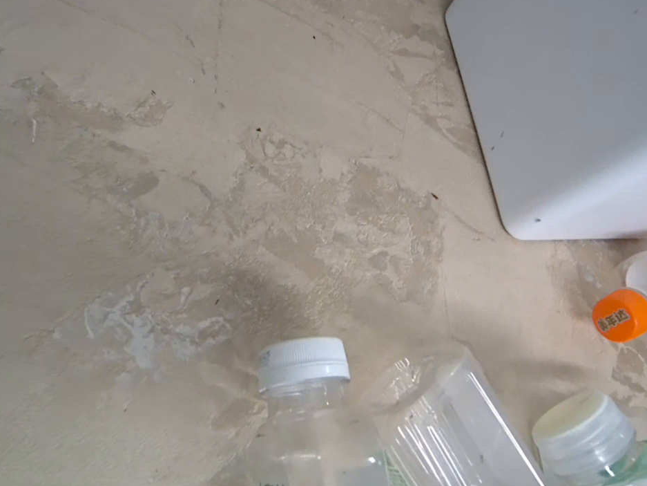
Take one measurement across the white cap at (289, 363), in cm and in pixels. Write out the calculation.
Physical span ≈ 3.7 cm
Opposite edges: (258, 368), (345, 356)
Span in the image = sqrt((345 - 258)^2 + (368 - 356)^2) = 88 px
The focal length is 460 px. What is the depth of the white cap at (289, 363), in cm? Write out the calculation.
Depth = focal length * physical span / span in the image = 460 * 3.7 / 88 = 19.3 cm
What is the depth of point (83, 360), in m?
0.206
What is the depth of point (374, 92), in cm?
32.8
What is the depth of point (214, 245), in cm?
24.6
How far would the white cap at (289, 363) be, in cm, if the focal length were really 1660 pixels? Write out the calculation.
Depth = focal length * physical span / span in the image = 1660 * 3.7 / 88 = 69.8 cm
